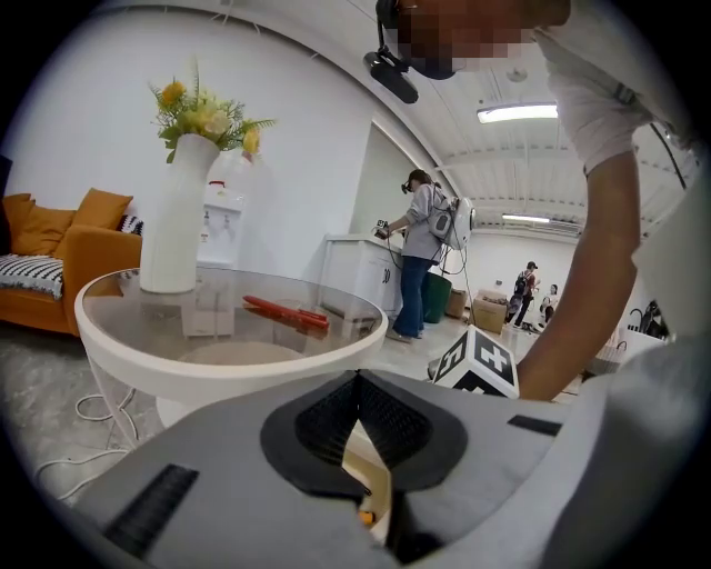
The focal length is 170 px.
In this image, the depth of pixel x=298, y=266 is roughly 55.5 inches.
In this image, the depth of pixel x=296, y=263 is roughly 54.7 inches.
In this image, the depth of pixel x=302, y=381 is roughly 3.6 inches.
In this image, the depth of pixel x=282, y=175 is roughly 45.8 inches.
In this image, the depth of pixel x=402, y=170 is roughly 90.3 inches.
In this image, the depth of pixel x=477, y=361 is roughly 4.7 inches.
